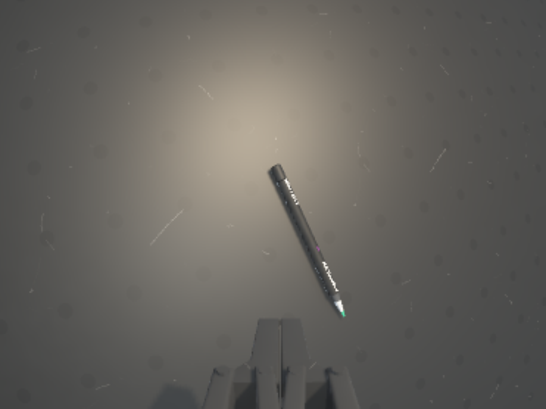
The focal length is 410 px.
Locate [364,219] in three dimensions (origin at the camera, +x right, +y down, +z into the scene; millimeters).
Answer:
(75, 13, 327)

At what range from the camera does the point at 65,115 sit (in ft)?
0.868

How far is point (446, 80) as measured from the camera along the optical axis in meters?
0.387

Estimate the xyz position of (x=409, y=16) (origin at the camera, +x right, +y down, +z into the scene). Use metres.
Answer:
(0.146, -0.202, 0.386)

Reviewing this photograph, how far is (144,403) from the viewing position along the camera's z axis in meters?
0.251

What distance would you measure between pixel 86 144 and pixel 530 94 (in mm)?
507

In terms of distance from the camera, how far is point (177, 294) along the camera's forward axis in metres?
0.272

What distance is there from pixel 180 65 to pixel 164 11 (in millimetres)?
54

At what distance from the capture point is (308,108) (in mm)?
327

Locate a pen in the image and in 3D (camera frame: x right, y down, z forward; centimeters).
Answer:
[306, 234], at (2.5, 2.2, 30.0)

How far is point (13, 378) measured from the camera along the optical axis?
0.736 feet

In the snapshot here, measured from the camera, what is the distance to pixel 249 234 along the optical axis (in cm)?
29.5

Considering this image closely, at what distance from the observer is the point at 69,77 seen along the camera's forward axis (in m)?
0.269

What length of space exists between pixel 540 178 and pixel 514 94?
108 millimetres
